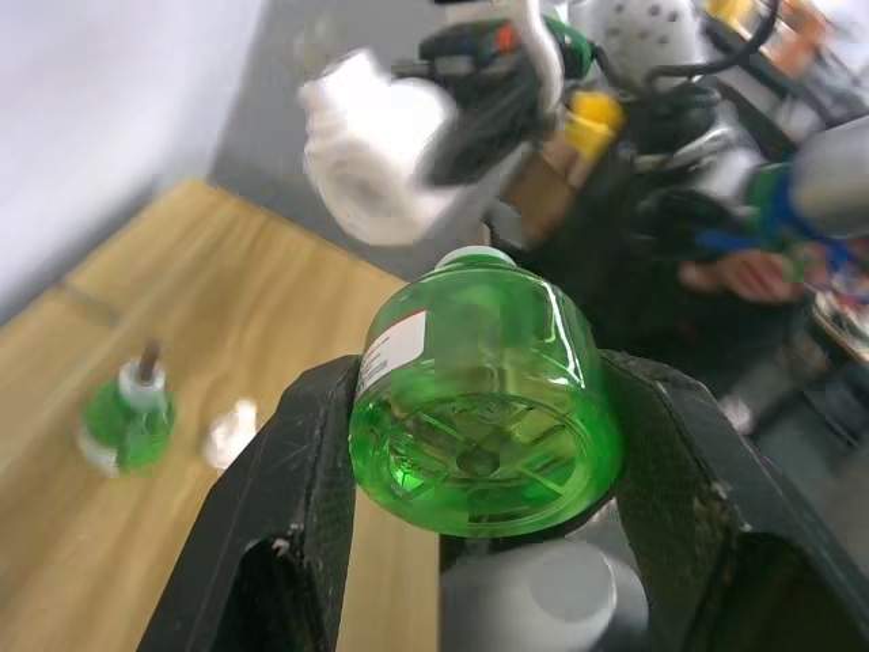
Question: I'm about to grab the bottle at <484, 435>. How wide is it?
Answer: around 4.0cm

Question: How much is the distance from the bottle at <484, 435> to the white cap at <234, 431>?
Answer: around 27.8cm

